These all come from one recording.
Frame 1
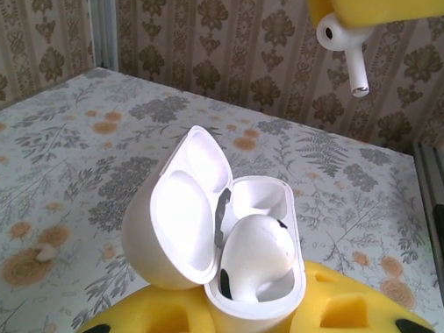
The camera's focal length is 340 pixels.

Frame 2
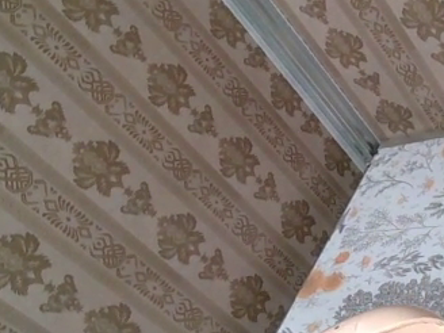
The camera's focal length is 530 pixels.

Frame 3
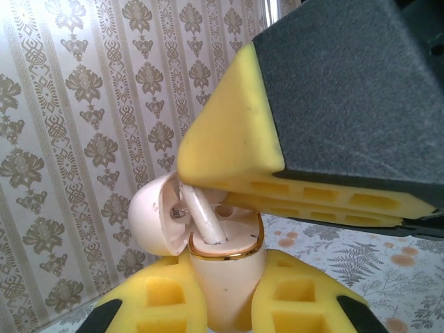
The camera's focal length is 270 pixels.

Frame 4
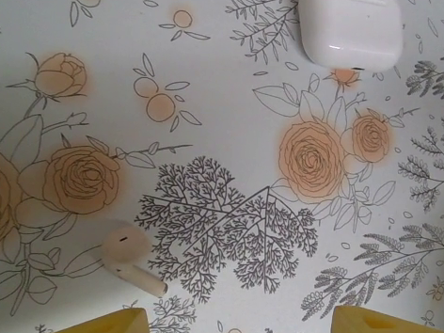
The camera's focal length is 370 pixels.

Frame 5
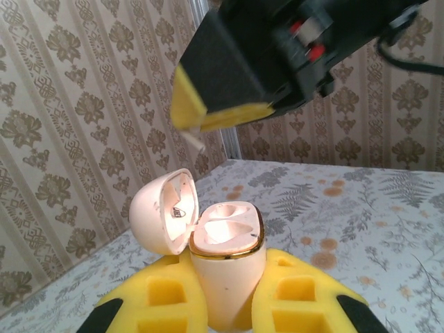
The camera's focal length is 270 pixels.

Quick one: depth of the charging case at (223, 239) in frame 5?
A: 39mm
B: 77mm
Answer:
B: 77mm
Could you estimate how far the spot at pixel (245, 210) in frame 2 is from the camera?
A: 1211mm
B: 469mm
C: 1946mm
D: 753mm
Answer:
D: 753mm
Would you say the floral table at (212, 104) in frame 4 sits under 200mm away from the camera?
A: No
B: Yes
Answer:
B: Yes
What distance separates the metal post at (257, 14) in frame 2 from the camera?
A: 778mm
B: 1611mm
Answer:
A: 778mm
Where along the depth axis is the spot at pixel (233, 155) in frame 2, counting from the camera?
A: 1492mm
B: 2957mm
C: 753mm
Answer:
C: 753mm
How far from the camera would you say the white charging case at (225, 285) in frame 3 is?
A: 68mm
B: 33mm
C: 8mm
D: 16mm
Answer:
A: 68mm
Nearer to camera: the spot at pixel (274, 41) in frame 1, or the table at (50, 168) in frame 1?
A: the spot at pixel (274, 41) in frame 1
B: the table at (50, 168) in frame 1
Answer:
B: the table at (50, 168) in frame 1
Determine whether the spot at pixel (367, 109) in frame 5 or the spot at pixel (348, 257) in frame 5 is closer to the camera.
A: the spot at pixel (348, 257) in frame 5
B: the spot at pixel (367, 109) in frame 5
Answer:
A: the spot at pixel (348, 257) in frame 5
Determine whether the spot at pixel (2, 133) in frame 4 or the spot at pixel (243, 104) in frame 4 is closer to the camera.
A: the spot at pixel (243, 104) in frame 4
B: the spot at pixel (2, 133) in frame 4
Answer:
B: the spot at pixel (2, 133) in frame 4
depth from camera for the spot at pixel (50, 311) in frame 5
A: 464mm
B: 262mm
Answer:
A: 464mm
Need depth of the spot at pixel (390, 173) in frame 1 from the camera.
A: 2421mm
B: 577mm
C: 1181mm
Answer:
B: 577mm
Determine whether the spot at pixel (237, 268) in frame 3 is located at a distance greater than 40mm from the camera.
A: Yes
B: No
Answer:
A: Yes
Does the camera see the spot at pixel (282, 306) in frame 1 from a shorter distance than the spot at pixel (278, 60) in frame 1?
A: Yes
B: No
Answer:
A: Yes
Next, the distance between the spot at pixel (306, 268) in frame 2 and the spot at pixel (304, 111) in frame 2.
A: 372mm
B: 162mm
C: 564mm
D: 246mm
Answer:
D: 246mm
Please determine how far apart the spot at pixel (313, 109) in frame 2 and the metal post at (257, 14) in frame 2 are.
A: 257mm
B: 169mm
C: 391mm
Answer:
B: 169mm
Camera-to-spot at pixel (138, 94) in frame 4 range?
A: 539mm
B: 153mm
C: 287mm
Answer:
B: 153mm
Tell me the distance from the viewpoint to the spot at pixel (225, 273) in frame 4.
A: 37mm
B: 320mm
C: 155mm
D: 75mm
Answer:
C: 155mm
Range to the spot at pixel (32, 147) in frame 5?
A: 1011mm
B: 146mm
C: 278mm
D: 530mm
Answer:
D: 530mm
